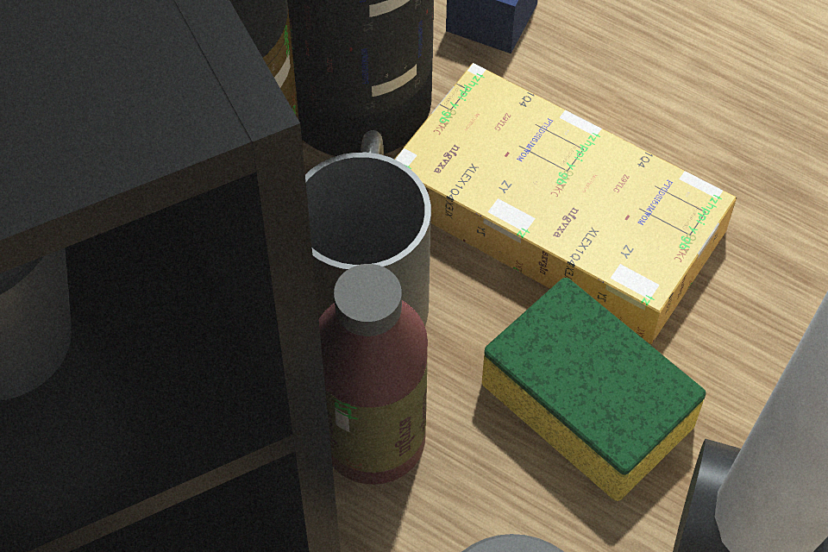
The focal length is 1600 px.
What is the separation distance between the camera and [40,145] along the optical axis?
0.450 m

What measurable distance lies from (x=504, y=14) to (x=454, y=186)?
128 millimetres

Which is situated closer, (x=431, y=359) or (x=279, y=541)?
(x=279, y=541)

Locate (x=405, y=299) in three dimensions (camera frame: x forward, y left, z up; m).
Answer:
(0.818, 0.004, -0.012)

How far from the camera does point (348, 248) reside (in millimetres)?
884

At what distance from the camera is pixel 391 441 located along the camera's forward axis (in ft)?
2.567

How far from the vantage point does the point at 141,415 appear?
61.6cm

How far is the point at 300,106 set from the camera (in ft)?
2.978

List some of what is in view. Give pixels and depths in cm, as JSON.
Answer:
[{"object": "bottle", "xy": [373, 377], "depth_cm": 73.1}, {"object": "sponge", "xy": [592, 387], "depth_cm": 80.8}]

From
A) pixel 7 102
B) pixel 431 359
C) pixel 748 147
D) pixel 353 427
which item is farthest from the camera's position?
pixel 748 147

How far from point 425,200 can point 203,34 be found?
33.6 cm

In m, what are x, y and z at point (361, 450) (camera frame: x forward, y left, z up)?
(0.789, 0.026, -0.086)

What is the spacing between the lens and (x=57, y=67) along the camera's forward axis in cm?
46.5

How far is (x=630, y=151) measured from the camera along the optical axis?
889 mm

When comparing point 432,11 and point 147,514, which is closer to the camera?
point 147,514

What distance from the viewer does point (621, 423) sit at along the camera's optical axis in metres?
0.798

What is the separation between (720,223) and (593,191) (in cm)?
7.1

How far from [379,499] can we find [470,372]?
0.088m
